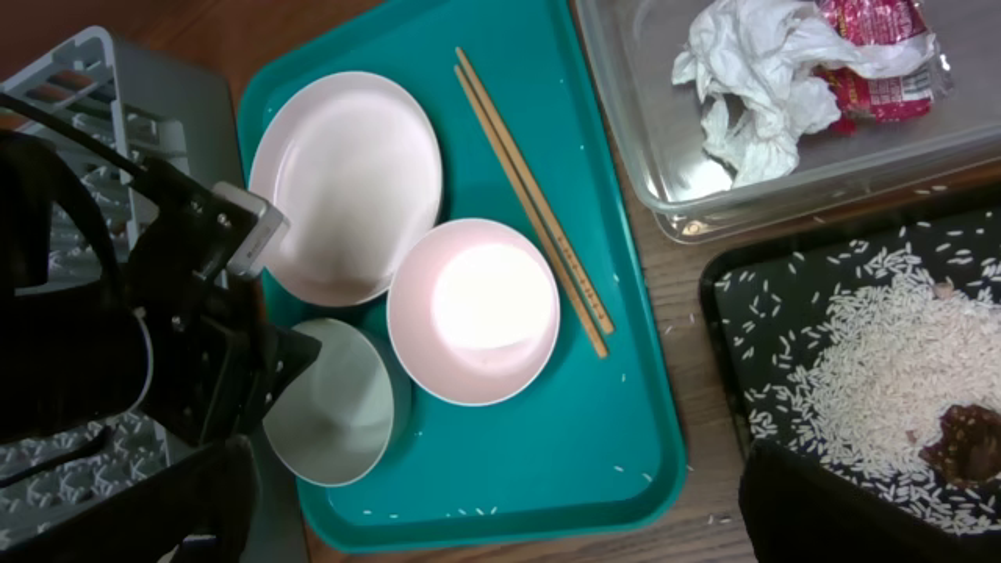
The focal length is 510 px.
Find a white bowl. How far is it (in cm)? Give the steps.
Location: (346, 171)
Opposite edges: (327, 77), (369, 300)
Apparent span = √((369 − 327)² + (300 − 77)²) = 227 px
True span ≈ 18.2 cm
Distance = focal length × true span / apparent span = 510 × 18.2 / 227 = 40.9 cm
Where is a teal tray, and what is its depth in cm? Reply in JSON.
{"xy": [565, 455], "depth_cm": 34.7}
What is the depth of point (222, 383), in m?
0.258
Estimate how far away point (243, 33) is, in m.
0.476
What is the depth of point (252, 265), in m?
0.281
